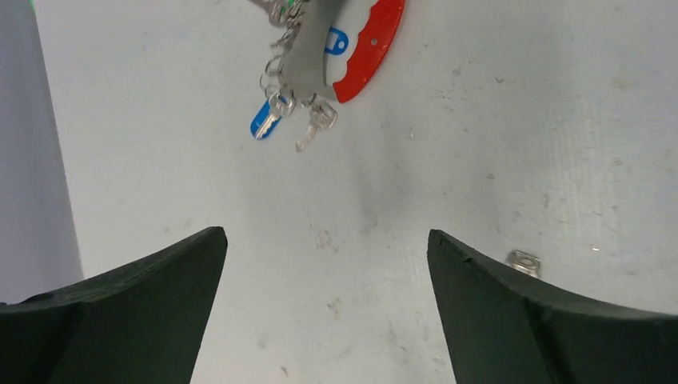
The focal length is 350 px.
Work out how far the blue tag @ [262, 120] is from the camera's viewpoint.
34.7 centimeters

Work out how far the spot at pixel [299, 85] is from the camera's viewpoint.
33.0 centimeters

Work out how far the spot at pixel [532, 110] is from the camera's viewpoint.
26.8 centimeters

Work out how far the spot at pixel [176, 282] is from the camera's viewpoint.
10.5 centimeters

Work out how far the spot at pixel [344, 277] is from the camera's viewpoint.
33.2 centimeters

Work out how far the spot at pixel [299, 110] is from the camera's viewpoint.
33.2 centimeters

